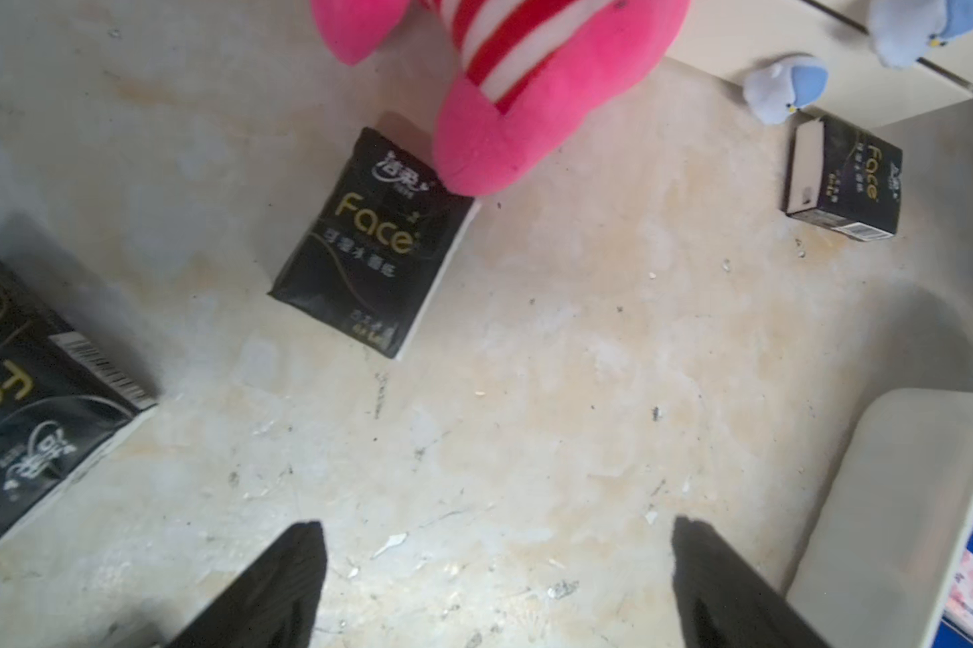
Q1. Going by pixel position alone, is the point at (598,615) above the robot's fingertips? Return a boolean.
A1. False

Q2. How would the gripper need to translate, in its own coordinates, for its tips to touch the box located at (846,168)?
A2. Right: 17.3 centimetres / up: 3.6 centimetres / forward: 16.8 centimetres

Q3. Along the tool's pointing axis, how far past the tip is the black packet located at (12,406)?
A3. 3.1 centimetres

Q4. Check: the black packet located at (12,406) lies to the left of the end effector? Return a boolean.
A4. True

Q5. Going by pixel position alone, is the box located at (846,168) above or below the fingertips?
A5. Above

